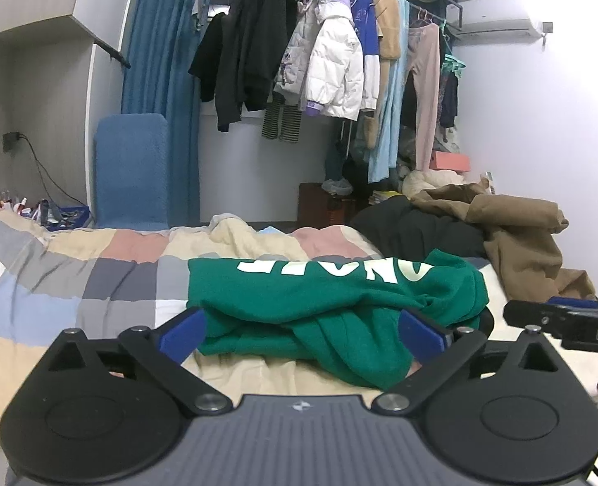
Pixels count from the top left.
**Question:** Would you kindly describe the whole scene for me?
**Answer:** This looks like a lived-in bedroom, with clothes lying on a bed covered in colourful patchwork bedding and more clothes hanging behind it. The dark jaws of a gripper with blue pads fill the foreground, and there is pale cabinetry on the left and a plain white wall on the right.

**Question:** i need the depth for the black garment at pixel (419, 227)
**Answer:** 0.74m.

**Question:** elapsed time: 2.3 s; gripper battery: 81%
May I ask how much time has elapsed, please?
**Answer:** 2.3 s

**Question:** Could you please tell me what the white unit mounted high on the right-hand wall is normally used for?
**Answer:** Cooling or heating the room's air

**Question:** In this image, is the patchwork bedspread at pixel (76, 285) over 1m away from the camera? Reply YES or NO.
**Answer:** NO.

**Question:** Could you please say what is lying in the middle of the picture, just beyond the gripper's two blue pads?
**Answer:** It is a crumpled green piece of clothing or fabric with white lettering on it.

